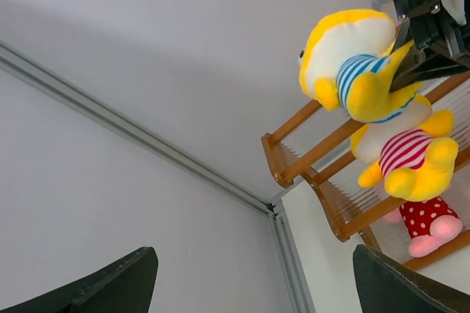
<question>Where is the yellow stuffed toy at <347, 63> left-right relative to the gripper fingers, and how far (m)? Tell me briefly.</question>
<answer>That's 0.099 metres right.</answer>
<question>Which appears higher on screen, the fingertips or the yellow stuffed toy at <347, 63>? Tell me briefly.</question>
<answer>In the picture, the yellow stuffed toy at <347, 63> appears higher than the fingertips.</answer>
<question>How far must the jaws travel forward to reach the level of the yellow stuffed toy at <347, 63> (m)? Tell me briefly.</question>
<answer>0.274 metres forward.</answer>
